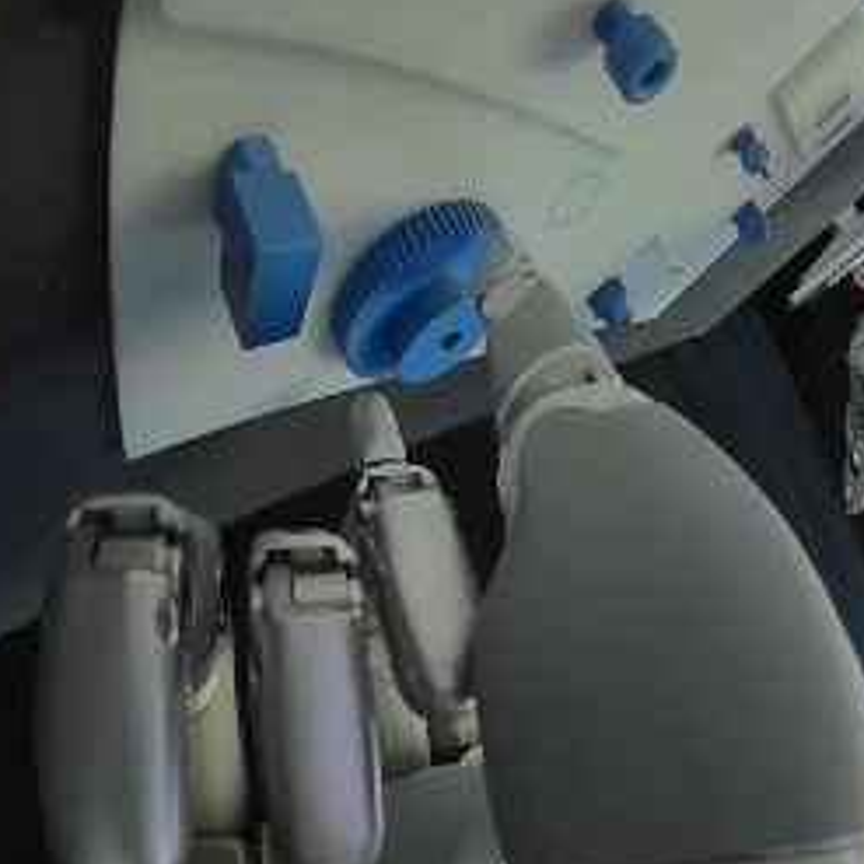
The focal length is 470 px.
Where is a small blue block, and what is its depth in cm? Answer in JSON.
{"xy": [264, 232], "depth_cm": 6.5}
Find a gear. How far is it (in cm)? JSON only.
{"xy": [414, 288], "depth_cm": 12.7}
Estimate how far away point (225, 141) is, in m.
0.068
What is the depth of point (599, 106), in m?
0.107
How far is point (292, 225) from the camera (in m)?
0.068
